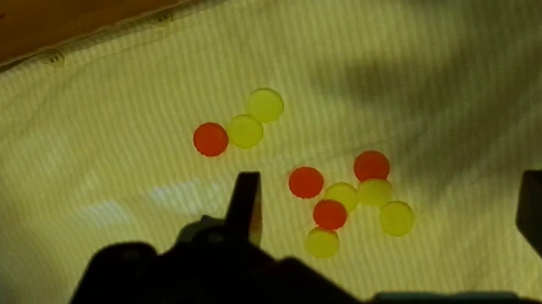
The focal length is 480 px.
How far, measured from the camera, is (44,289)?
54.8 cm

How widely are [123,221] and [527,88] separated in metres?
0.394

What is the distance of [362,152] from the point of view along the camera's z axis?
1.399 feet

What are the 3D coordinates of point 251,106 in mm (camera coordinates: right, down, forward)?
(-17, -41, 435)

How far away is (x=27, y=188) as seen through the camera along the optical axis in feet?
1.647

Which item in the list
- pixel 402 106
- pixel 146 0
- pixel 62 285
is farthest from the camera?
pixel 62 285

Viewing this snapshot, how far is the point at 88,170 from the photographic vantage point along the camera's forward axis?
1.588ft

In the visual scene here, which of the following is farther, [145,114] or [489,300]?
[145,114]

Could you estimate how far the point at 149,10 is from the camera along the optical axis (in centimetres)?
35.3

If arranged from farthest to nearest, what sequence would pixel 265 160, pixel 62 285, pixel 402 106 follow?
pixel 62 285, pixel 265 160, pixel 402 106

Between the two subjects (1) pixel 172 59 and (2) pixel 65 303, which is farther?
(2) pixel 65 303

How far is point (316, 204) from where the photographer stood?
454 millimetres

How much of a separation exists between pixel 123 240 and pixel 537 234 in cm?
44.0

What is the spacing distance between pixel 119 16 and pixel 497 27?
29.0 cm

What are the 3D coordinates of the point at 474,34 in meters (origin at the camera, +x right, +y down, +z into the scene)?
(0.162, -0.094, 0.371)

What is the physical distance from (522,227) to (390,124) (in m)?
0.265

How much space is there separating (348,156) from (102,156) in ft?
0.774

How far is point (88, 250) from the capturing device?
0.522 meters

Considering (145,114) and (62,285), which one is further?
(62,285)

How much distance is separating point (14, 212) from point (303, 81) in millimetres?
329

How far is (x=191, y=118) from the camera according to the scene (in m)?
0.450

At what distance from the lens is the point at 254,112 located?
1.430 feet

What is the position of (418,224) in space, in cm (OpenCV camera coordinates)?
(13.5, 6.6, 43.6)
